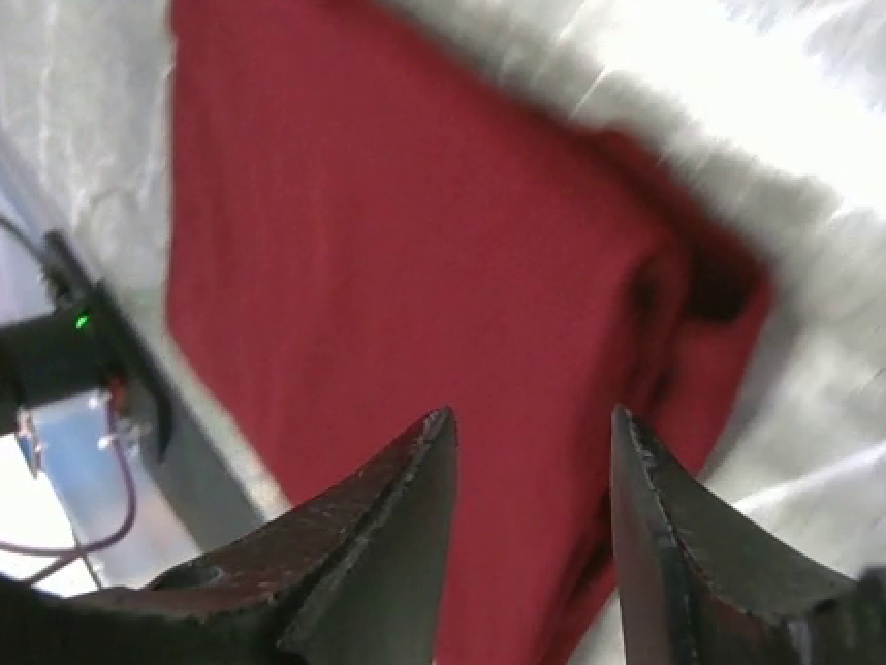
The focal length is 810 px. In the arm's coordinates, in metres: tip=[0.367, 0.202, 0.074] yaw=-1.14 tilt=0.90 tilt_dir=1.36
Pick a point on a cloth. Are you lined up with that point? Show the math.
Cloth: pixel (399, 242)
Going straight down, the gripper lands at: (656, 371)
Offset right in the image ≈ -0.095 m
Offset up in the image ≈ 0.009 m
Image right, in the arm's axes = (cos(yaw), sin(yaw)) = (cos(-1.14), sin(-1.14)) = (0.418, -0.909)
Image up, in the arm's axes = (-sin(yaw), cos(yaw)) = (0.909, 0.418)
Move = offset right × image right + offset up × image up = -0.095 × (0.418, -0.909) + 0.009 × (0.909, 0.418) = (-0.032, 0.090) m
New position = tip + move = (0.367, 0.202) + (-0.032, 0.090) = (0.335, 0.292) m
Length of the move = √((-0.032)² + 0.090²) = 0.096 m
Lined up (within 0.02 m)? 0.096 ≥ 0.02, so no
